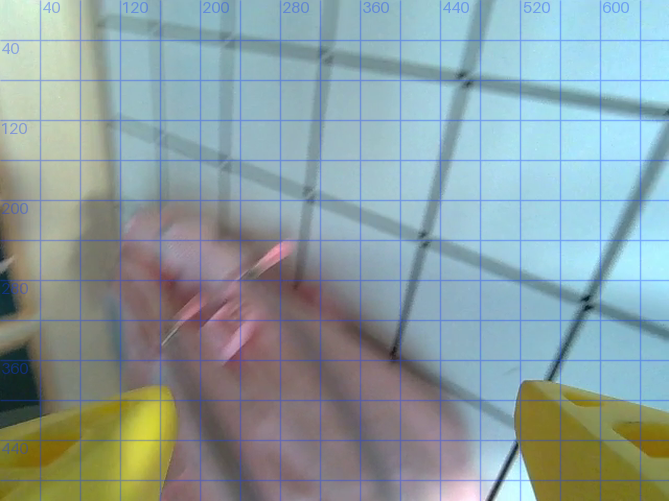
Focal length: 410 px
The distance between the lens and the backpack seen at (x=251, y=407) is 30.0 cm.
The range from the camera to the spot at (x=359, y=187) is 29.4 cm.
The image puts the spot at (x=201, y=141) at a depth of 38.5 cm.
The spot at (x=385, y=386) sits 29.1 cm from the camera.
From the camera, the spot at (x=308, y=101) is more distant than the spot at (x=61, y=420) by 22.4 cm.
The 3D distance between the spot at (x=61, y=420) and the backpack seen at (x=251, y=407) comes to 24.0 cm.
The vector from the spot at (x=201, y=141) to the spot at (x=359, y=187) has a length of 17.8 cm.
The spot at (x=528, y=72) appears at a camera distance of 21.1 cm.
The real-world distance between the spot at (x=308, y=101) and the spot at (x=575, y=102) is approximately 17.2 cm.
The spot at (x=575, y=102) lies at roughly 20.3 cm from the camera.
